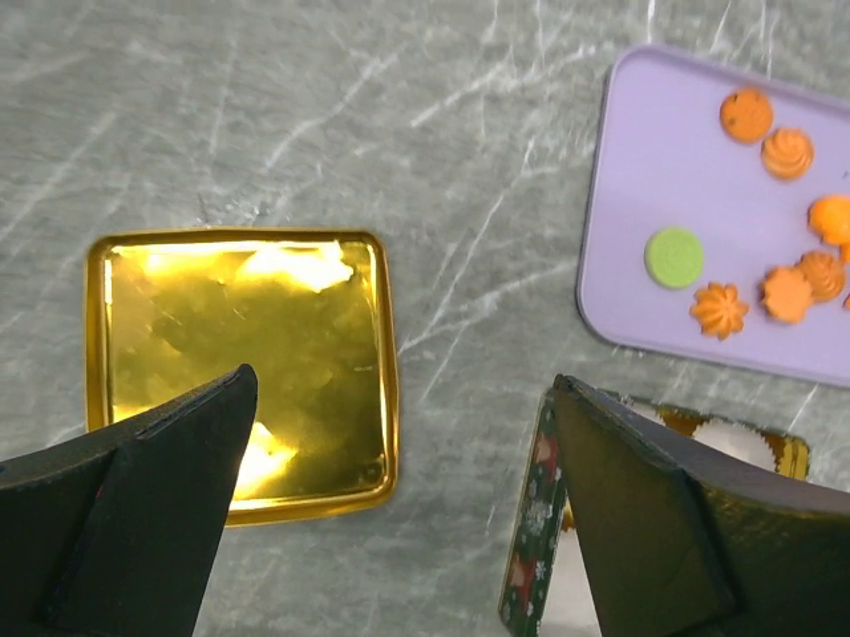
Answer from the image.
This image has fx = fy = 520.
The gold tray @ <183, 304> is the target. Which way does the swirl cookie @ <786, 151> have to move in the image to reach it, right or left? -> left
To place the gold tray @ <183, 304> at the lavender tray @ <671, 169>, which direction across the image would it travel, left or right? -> right
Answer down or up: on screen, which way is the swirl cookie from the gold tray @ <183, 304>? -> up
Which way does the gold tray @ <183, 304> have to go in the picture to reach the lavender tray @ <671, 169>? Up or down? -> up
